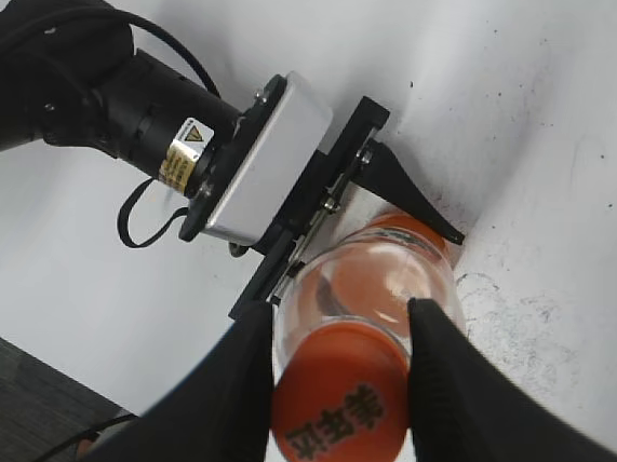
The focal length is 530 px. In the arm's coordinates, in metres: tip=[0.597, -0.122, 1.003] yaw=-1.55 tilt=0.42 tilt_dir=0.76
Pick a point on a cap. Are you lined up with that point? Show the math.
Cap: at (340, 405)
Going straight down, the gripper lands at: (343, 344)
Error right in the picture: about 0.004 m
Error up in the picture: about -0.006 m
Picture right, in the arm's axes = (cos(yaw), sin(yaw)) = (cos(-1.55), sin(-1.55)) = (0.021, -1.000)
Picture up, in the arm's axes = (-sin(yaw), cos(yaw)) = (1.000, 0.021)
Move = error right * picture right + error up * picture up = 0.004 * (0.021, -1.000) + (-0.006) * (1.000, 0.021) = (-0.006, -0.004) m
Target = tip + move = (0.597, -0.122) + (-0.006, -0.004) = (0.591, -0.126) m
Distance to move = sqrt((-0.006)^2 + (-0.004)^2) = 0.007 m
Lined up (within 0.02 m)? 0.007 < 0.02, so yes
